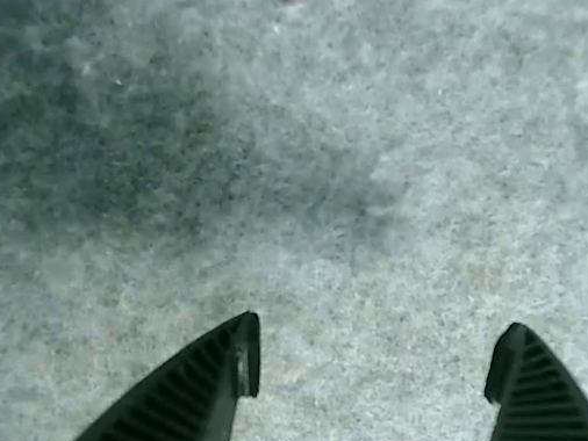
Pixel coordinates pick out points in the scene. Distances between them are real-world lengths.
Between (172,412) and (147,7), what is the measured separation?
0.104 m

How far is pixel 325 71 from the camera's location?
144 millimetres

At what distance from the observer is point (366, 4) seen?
14.2cm

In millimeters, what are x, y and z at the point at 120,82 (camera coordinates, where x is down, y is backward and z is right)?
(-37, -143, -47)

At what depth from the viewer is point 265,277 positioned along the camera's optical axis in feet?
0.498

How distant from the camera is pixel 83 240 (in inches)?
5.86

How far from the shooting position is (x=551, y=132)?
0.488ft

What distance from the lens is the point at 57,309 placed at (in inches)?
5.98

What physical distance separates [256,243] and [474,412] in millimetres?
86

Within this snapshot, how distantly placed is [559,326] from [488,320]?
0.86 inches

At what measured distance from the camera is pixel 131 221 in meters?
0.148

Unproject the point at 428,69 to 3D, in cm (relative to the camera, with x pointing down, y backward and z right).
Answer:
(-4.2, -14.5, 3.7)

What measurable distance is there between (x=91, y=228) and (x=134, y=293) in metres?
0.022

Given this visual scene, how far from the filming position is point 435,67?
0.476 ft

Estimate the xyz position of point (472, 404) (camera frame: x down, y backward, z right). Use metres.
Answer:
(0.057, -0.160, 0.055)

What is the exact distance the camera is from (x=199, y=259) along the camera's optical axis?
0.150m

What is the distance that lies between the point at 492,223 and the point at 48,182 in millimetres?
126

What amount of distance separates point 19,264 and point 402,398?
119 millimetres
